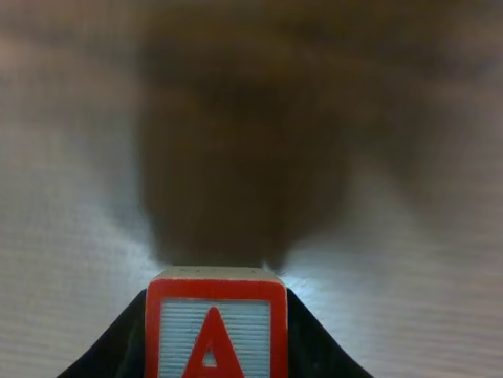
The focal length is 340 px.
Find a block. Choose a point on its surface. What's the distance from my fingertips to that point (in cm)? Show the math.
Where the fingertips would meet: at (205, 310), depth: about 9.5 cm
Block: at (217, 308), depth: about 7.5 cm
Ahead = object depth - fingertip depth = 7.5 - 9.5 = -2.0 cm
Right of the fingertips: about 0.3 cm
Down from the fingertips: about -0.8 cm
Straight-line distance = sqrt(ahead^2 + right^2 + down^2) = sqrt((-2.0)^2 + 0.3^2 + (-0.8)^2) = 2.2 cm
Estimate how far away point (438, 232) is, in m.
0.095
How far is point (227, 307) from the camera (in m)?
0.075
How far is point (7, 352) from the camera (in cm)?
12.2
